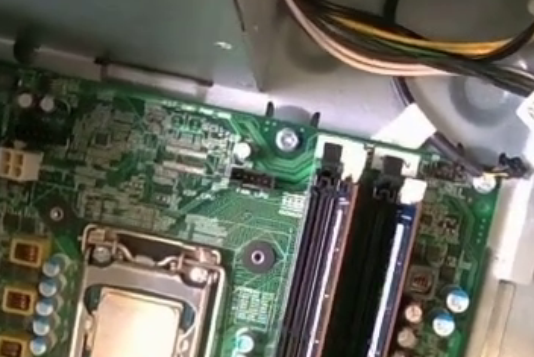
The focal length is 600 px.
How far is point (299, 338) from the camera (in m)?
0.216
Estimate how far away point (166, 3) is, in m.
0.117
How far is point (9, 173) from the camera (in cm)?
20.5
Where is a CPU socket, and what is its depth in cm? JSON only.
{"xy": [152, 290], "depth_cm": 21.6}
